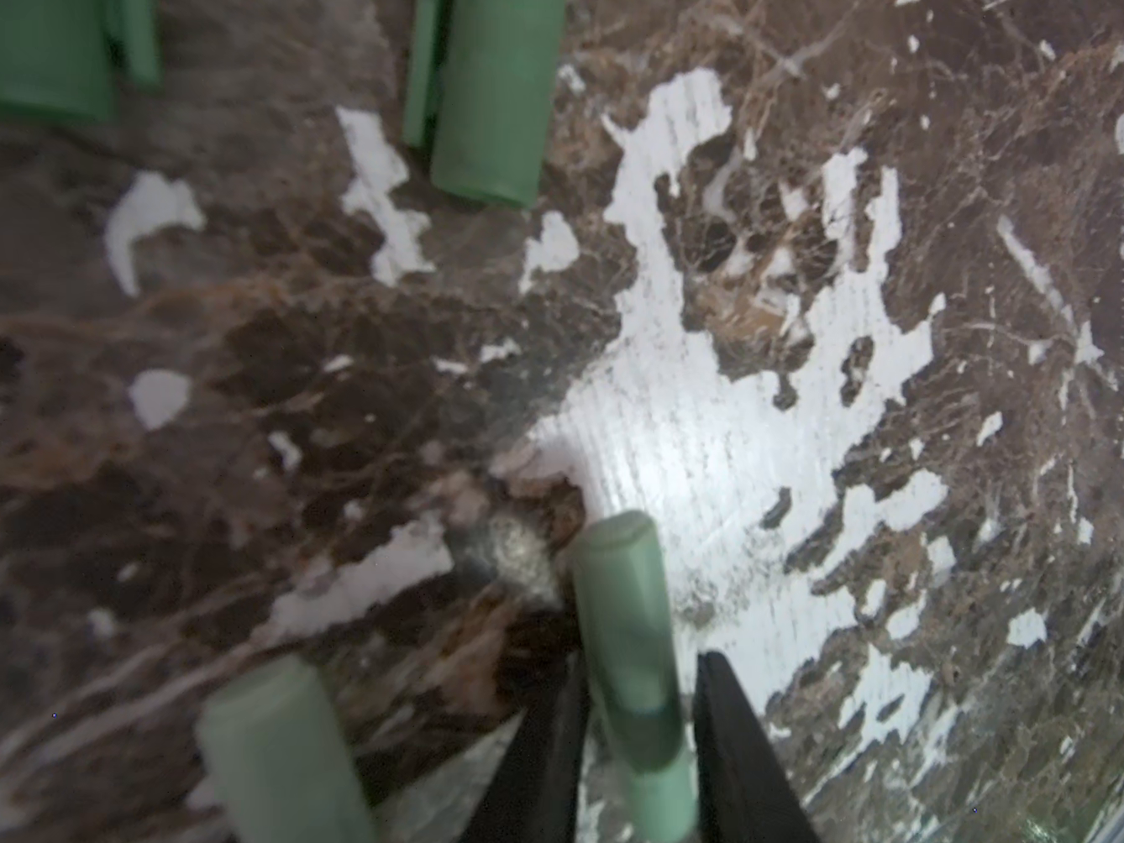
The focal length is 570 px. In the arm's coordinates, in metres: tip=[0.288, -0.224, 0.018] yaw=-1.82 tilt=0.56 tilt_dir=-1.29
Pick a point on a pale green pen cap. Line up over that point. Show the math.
Pale green pen cap: at (626, 599)
Going straight down, the gripper lands at: (631, 688)
Error right in the picture ≈ -0.003 m
Error up in the picture ≈ 0.018 m
Picture right, in the arm's axes = (cos(yaw), sin(yaw)) = (cos(-1.82), sin(-1.82)) = (-0.247, -0.969)
Picture up, in the arm's axes = (-sin(yaw), cos(yaw)) = (0.969, -0.247)
Move = error right × picture right + error up × picture up = -0.003 × (-0.247, -0.969) + 0.018 × (0.969, -0.247) = (0.018, -0.002) m
New position = tip + move = (0.288, -0.224) + (0.018, -0.002) = (0.306, -0.226) m
Distance to move = √(0.018² + (-0.002)²) = 0.018 m
Lined up already (within 0.02 m)? 0.018 < 0.02, so yes
